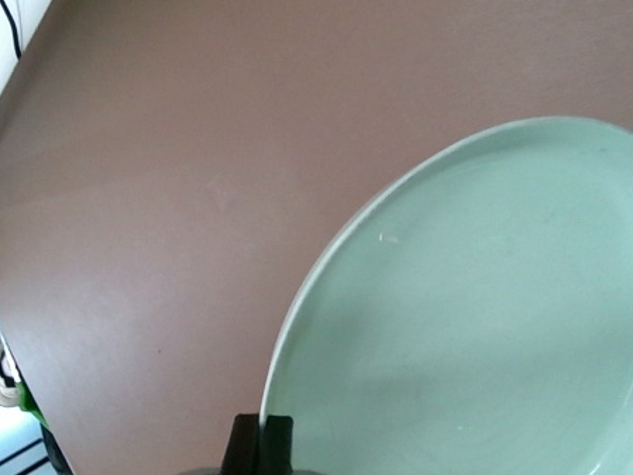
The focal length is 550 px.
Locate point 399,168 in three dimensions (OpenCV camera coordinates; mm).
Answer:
(58, -48, 385)

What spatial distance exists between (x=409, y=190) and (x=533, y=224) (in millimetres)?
49

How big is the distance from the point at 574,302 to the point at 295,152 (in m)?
0.277

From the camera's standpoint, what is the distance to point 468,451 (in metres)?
0.206

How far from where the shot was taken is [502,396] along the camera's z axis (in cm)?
20.3

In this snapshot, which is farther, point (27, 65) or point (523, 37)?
point (27, 65)

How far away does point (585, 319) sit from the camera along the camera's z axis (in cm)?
20.3

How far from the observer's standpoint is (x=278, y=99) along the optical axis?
16.90 inches

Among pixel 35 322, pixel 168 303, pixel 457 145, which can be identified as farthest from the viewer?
pixel 35 322

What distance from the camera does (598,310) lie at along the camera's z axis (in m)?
0.203

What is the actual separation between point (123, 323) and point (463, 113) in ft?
1.675

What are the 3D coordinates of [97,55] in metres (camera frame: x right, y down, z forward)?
(-0.224, -0.186, 0.549)

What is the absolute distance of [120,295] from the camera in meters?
0.665

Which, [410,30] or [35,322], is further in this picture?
[35,322]

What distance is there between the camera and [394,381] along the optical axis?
0.183m

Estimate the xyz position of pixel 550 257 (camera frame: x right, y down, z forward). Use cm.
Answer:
(7.9, 0.7, 18.6)

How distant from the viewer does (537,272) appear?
187 millimetres

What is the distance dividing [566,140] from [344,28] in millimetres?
247

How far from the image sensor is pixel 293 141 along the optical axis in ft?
1.422

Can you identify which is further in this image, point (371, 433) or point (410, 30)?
point (410, 30)

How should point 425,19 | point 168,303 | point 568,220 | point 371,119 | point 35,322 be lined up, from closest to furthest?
1. point 568,220
2. point 425,19
3. point 371,119
4. point 168,303
5. point 35,322

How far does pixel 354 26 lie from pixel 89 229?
17.40 inches

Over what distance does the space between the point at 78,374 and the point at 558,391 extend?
0.769 m
